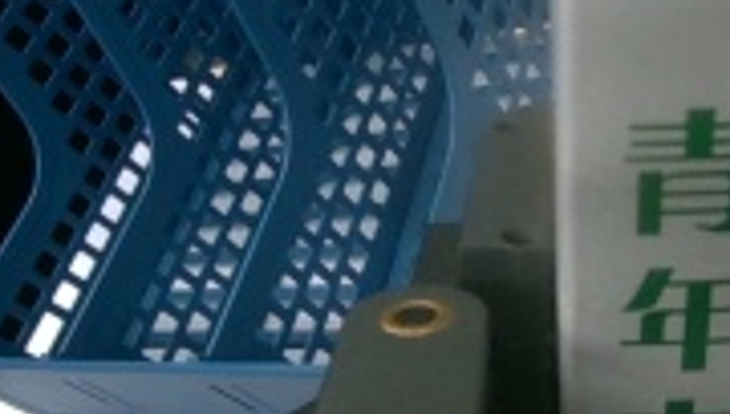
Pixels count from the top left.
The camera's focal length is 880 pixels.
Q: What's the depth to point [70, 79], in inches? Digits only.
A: 19.8
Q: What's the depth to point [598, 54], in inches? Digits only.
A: 2.3
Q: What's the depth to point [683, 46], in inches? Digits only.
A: 2.2
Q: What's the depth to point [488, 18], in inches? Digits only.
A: 14.1
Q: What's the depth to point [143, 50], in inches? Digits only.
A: 17.3
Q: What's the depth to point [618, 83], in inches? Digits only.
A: 2.3
